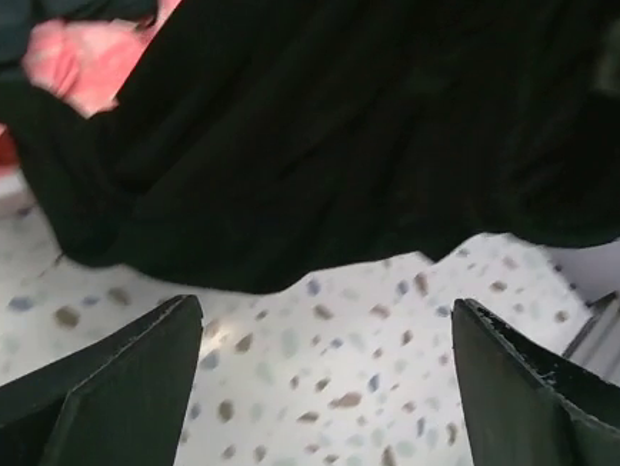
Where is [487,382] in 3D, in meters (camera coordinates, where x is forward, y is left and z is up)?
(0.108, -0.035, -0.029)

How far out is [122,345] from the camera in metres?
0.109

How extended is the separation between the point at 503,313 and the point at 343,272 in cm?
19.8

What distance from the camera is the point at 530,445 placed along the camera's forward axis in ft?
0.271

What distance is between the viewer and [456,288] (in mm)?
603

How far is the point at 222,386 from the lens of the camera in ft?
1.497

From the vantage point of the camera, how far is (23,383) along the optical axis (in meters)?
0.093

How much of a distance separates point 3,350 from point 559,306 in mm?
569

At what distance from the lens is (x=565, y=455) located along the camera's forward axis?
7.0cm

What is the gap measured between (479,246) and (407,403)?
0.737ft

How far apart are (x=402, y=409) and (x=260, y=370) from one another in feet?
0.449

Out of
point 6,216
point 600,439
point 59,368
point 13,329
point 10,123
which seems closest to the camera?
point 600,439

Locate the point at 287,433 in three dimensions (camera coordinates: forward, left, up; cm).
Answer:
(45.7, 1.7, -16.3)

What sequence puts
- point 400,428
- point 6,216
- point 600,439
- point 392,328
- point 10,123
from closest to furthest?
1. point 600,439
2. point 10,123
3. point 6,216
4. point 400,428
5. point 392,328

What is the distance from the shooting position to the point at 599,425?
0.065 metres

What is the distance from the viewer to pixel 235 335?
480 mm

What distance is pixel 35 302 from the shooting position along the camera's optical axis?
434 mm

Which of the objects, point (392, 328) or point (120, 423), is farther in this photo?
point (392, 328)

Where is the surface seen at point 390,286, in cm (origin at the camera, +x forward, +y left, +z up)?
(56.8, -8.3, -5.5)

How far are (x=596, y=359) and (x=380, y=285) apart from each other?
28.6 centimetres

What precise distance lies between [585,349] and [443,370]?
0.687ft

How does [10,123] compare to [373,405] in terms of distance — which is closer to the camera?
[10,123]

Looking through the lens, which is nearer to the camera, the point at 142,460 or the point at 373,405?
the point at 142,460
